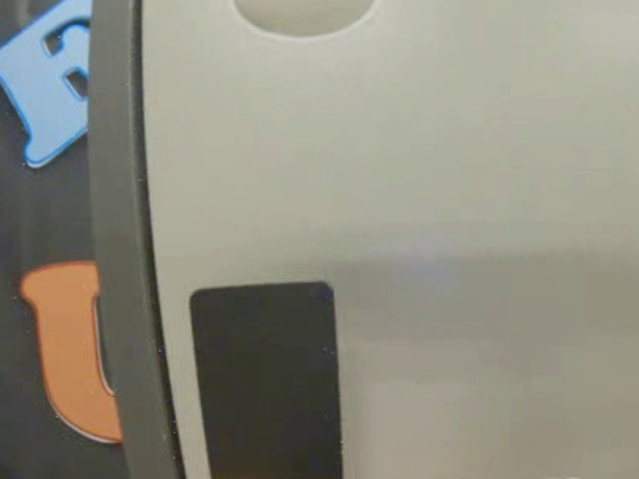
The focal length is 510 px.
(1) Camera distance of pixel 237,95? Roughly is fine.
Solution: Roughly 16 cm from the viewpoint.
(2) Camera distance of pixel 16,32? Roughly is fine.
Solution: Roughly 90 cm from the viewpoint.
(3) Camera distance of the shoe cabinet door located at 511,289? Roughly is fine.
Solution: Roughly 15 cm from the viewpoint.
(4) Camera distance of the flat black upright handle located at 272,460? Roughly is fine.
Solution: Roughly 10 cm from the viewpoint.
